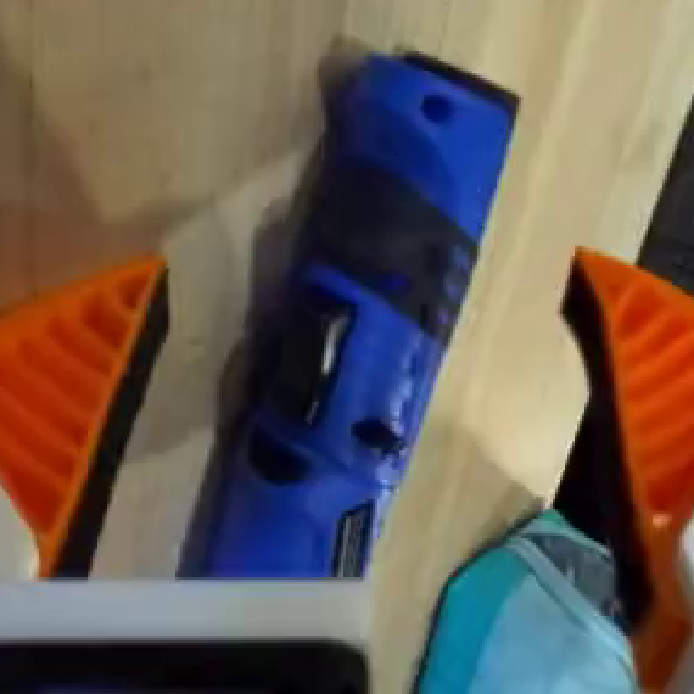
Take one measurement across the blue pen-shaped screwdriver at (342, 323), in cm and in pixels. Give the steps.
True span ≈ 4.0 cm
Endpoints: (283, 306), (444, 353)
Span in pixels = √((444 − 283)² + (353 − 306)²) = 168 px
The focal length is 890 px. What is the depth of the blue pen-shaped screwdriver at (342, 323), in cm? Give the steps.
Distance from the camera = focal length × true span / span in pixels = 890 × 4.0 / 168 = 21.2 cm
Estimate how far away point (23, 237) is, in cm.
17.1
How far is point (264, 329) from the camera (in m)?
0.231
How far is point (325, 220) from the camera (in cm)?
19.9
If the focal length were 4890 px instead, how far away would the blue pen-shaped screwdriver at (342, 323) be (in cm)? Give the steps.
Distance from the camera = focal length × true span / span in pixels = 4890 × 4.0 / 168 = 116.4 cm
